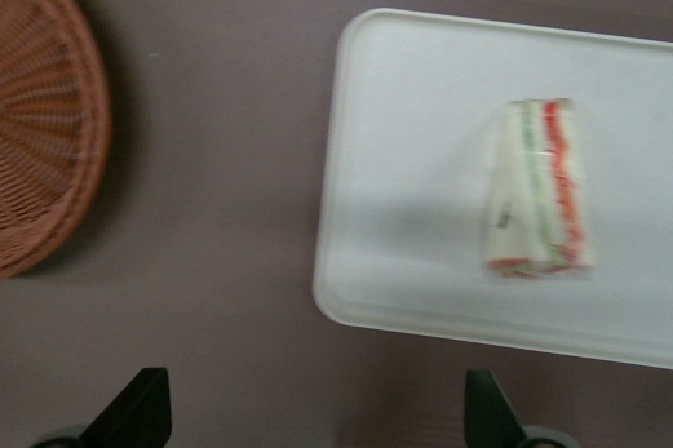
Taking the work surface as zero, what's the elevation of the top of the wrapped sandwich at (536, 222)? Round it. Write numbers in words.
Three centimetres

